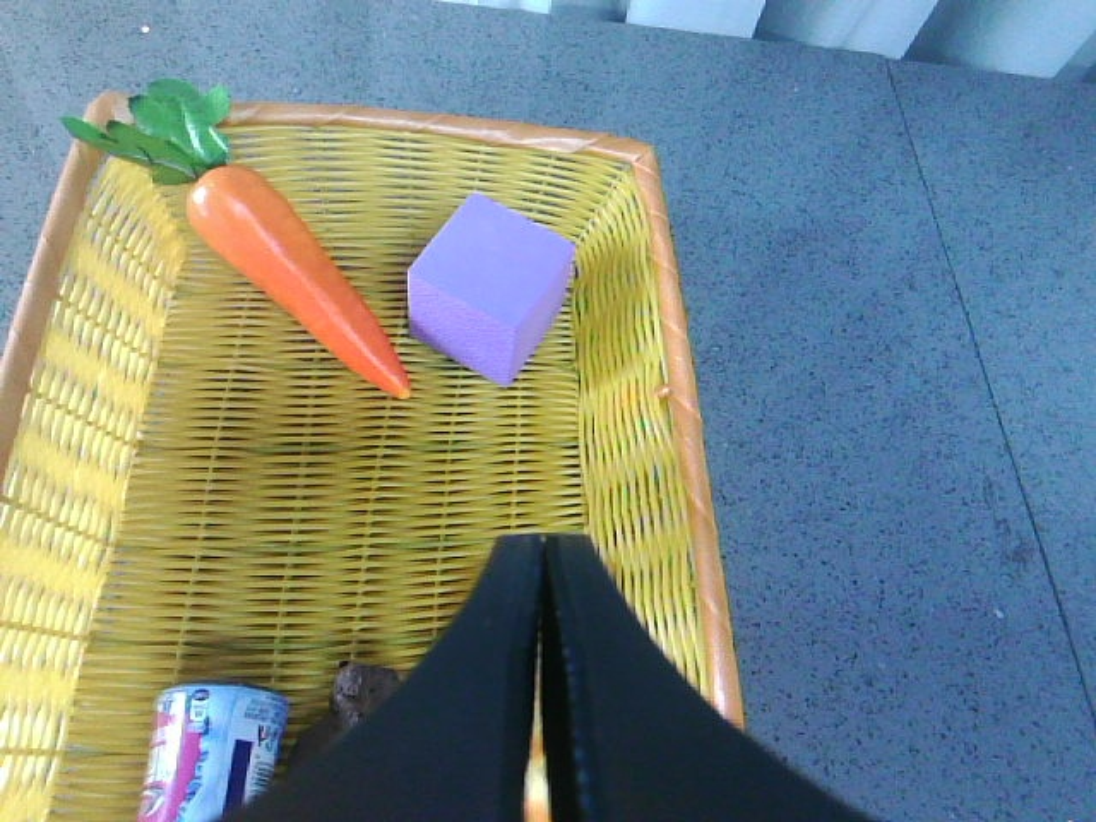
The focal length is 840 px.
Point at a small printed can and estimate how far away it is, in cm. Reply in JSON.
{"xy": [218, 732], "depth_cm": 30.1}
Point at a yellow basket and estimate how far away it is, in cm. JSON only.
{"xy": [226, 512], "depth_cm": 38.5}
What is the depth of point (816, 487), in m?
0.449
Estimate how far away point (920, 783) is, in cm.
38.6
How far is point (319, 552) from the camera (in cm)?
38.3
